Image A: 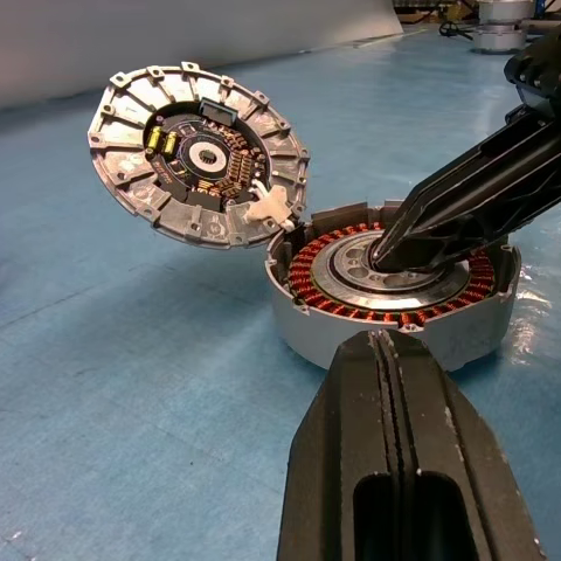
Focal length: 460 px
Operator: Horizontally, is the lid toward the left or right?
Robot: Left.
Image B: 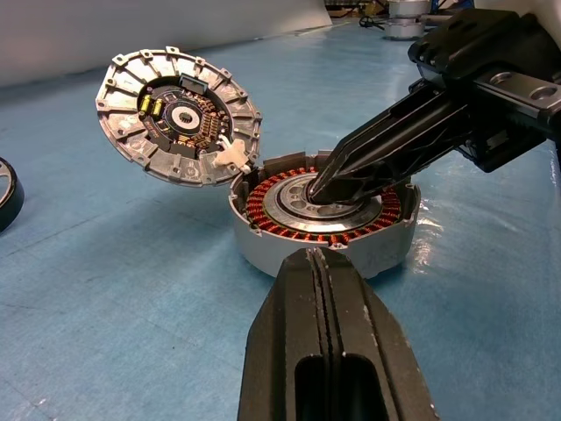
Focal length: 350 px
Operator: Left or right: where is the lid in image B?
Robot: Left.
